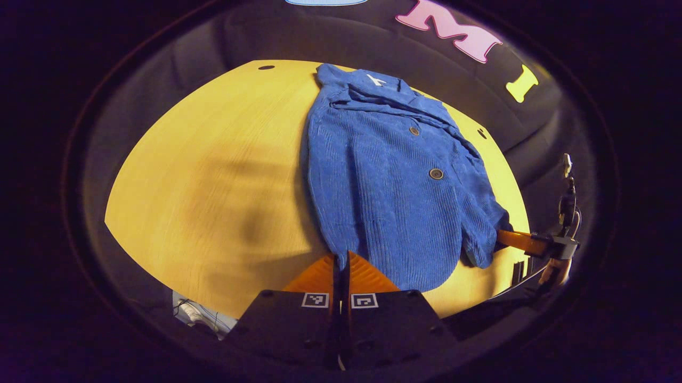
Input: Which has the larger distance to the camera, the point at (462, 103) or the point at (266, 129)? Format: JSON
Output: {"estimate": "point at (462, 103)"}
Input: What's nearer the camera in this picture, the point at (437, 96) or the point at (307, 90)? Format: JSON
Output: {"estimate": "point at (307, 90)"}
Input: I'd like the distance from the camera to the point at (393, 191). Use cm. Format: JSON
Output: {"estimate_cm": 18.7}
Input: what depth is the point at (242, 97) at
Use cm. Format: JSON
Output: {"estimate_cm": 25.3}
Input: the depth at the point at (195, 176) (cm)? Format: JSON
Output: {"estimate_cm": 15.9}
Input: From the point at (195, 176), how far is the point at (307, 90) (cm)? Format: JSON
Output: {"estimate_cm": 28.9}
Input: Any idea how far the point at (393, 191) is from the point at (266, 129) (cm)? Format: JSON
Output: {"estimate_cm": 20.2}
